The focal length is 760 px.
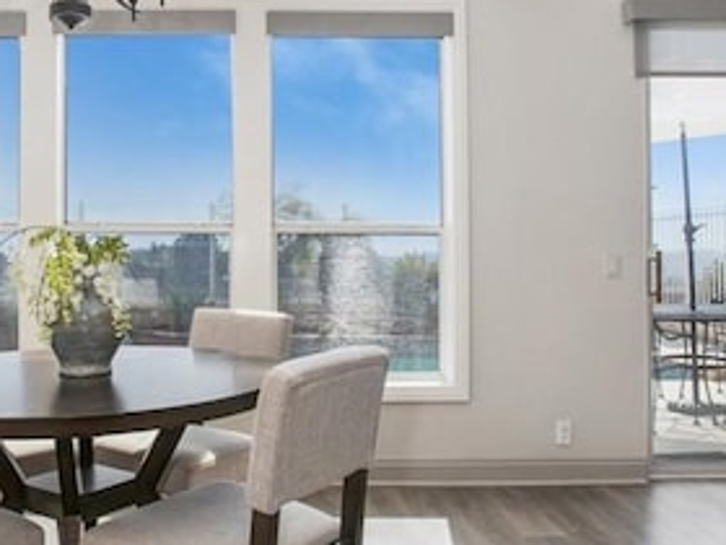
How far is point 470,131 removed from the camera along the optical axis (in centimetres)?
381

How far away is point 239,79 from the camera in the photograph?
3.63 metres

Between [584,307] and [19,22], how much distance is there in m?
3.10

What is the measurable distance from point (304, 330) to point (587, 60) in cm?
192

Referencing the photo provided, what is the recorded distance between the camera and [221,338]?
2.81m

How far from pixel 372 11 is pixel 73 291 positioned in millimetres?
2296

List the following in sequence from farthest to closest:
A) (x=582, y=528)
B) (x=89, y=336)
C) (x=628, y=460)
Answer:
(x=628, y=460) > (x=582, y=528) > (x=89, y=336)

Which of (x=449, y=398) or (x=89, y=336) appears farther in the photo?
(x=449, y=398)

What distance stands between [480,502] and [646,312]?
4.13 feet

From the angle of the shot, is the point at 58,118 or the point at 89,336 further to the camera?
the point at 58,118

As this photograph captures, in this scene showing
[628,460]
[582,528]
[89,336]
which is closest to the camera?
[89,336]

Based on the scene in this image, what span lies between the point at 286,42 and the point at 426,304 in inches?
59.1

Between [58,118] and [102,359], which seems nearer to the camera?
[102,359]

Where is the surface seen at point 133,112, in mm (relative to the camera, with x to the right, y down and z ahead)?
(-1162, -805, 3631)

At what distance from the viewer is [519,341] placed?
3.90 meters

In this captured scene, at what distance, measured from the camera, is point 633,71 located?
3938 mm

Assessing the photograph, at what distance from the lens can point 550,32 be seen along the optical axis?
3868 mm

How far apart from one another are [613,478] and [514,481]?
0.48 metres

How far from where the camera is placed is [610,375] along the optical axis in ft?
13.1

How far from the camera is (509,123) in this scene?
3.85 meters

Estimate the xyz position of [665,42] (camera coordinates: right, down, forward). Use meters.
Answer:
(1.43, -1.13, 3.95)

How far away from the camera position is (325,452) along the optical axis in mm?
1720

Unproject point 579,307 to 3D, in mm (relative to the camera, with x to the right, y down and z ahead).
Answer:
(1016, 158, 3951)
